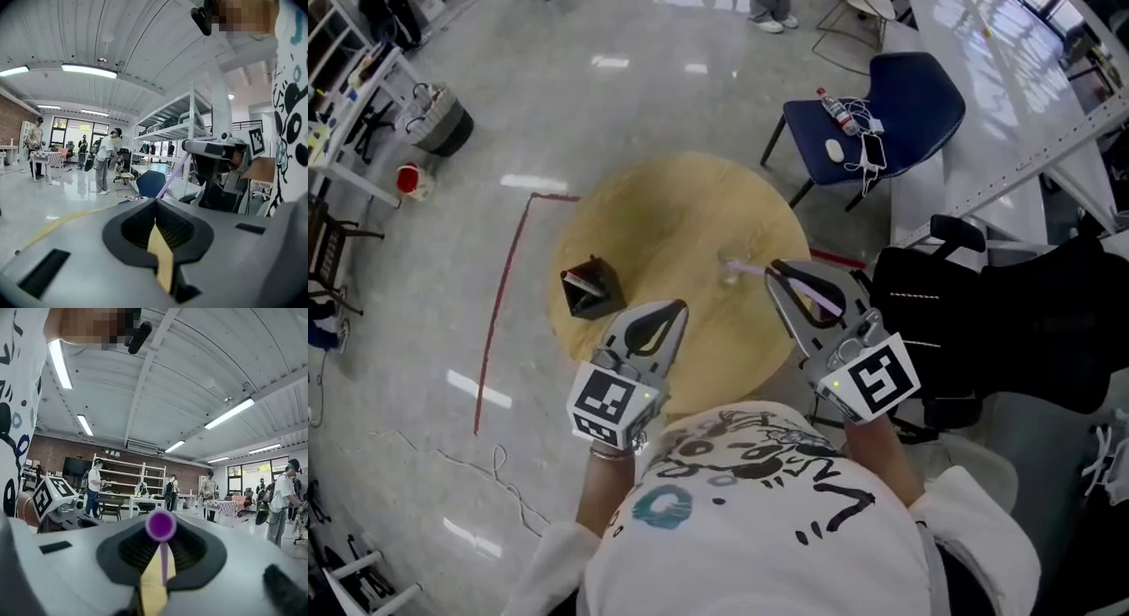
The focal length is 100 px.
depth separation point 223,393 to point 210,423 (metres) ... 0.47
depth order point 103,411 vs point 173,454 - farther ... point 173,454
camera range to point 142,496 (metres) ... 2.74
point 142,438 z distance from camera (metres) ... 4.42
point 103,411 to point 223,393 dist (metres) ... 3.14
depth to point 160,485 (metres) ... 4.82
